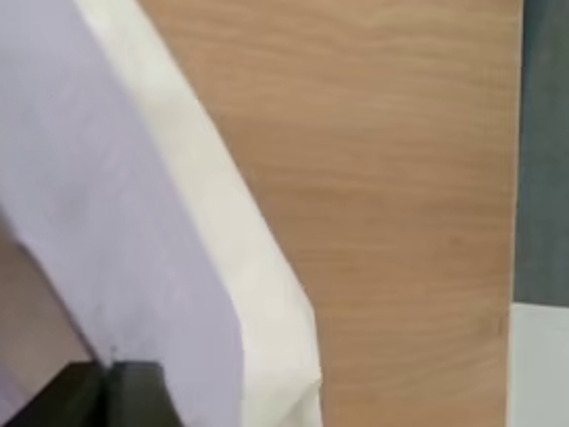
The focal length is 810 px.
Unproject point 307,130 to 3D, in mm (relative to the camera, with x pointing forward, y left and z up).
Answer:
(284, -7, 29)

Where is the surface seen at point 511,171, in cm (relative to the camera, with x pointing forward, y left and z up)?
(34.9, -9.4, 1.8)

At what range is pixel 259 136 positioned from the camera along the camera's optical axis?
0.272 meters

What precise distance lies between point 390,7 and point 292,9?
0.047 meters

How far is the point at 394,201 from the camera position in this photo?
309mm

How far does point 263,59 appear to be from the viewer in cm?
27.2

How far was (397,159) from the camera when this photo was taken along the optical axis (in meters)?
0.309

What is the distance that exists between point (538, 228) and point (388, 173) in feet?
0.256

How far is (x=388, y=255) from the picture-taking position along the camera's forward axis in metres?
0.307

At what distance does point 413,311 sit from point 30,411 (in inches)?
9.22

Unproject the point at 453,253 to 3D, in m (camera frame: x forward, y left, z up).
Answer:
(0.328, -0.066, -0.015)

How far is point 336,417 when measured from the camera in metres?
0.293

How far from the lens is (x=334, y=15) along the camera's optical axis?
291 millimetres

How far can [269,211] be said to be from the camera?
0.274 meters

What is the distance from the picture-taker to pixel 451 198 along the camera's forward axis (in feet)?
1.074

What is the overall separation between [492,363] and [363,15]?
0.498 ft
